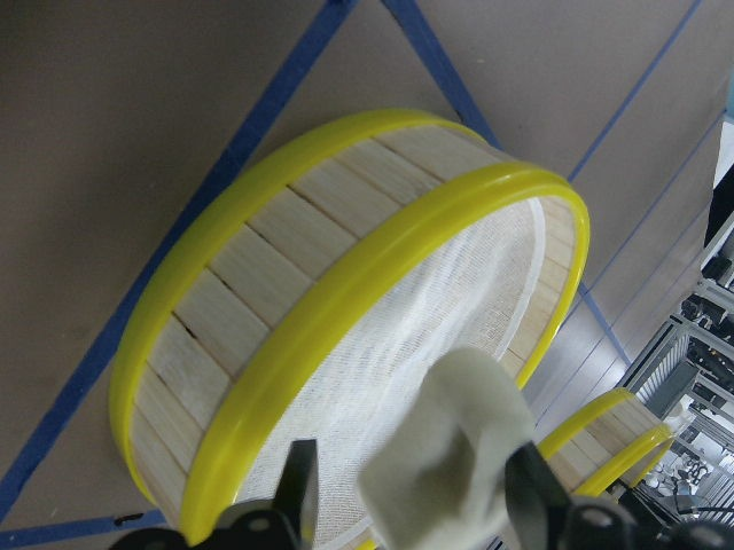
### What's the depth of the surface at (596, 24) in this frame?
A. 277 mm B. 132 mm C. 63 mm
A

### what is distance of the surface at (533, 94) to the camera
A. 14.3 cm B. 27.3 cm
B

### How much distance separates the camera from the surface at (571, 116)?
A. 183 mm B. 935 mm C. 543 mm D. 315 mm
D

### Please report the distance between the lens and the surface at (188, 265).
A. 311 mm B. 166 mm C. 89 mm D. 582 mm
B

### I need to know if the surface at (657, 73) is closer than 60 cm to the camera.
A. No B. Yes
B

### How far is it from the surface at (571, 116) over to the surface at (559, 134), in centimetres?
1.2 cm

